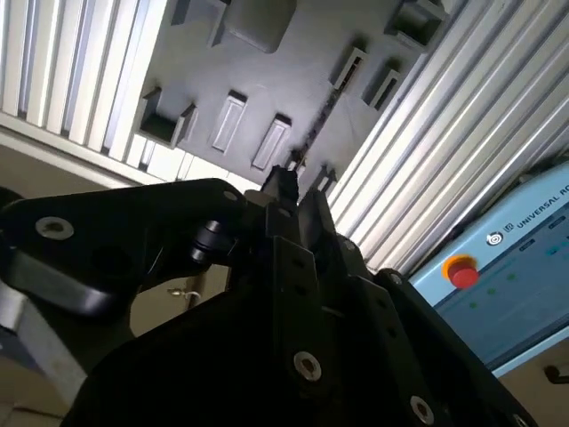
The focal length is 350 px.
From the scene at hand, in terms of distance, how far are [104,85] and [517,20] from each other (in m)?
0.37

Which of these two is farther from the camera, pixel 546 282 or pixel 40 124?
pixel 546 282

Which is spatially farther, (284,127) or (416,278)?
(416,278)

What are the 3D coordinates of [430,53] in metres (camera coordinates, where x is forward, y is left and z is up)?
(0.310, -0.131, 0.141)

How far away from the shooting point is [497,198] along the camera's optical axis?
0.38m

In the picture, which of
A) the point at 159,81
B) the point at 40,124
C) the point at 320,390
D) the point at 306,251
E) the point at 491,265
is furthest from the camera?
the point at 491,265

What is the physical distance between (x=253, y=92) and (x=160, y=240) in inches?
10.23

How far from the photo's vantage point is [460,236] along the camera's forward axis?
38.2cm

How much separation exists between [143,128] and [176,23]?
0.09 m

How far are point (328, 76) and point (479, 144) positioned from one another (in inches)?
6.72

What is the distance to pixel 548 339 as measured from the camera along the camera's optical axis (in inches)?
17.68

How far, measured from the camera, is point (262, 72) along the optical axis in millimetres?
313

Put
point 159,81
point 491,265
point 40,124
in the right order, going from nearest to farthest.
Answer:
point 159,81
point 40,124
point 491,265

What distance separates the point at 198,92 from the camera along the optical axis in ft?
1.06

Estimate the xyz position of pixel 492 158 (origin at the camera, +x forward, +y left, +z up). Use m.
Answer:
(0.360, -0.216, 0.056)

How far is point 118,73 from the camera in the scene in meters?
0.32

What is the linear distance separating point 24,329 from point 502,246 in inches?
16.60

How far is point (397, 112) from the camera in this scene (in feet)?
1.11

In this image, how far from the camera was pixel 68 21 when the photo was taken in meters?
0.30

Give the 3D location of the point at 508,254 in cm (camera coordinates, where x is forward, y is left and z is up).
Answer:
(38.7, -25.1, -4.7)

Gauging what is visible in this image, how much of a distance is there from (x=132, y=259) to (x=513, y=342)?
534 millimetres

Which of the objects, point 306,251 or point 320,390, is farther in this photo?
point 306,251

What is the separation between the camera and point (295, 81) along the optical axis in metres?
0.32
